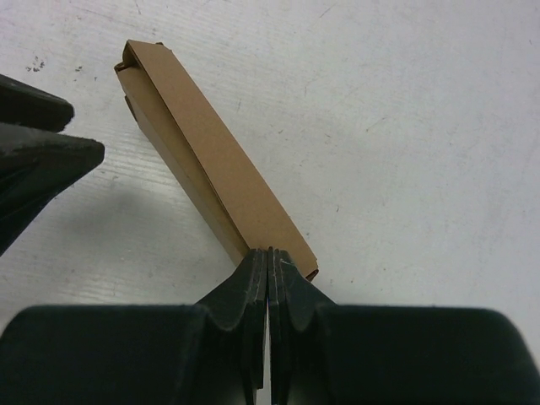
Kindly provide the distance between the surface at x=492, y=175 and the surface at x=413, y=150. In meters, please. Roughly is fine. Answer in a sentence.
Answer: That's roughly 0.08 metres.
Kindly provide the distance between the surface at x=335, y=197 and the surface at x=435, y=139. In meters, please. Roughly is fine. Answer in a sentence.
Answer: That's roughly 0.10 metres.
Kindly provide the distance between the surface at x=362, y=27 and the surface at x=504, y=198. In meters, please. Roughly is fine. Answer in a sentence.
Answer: That's roughly 0.19 metres.
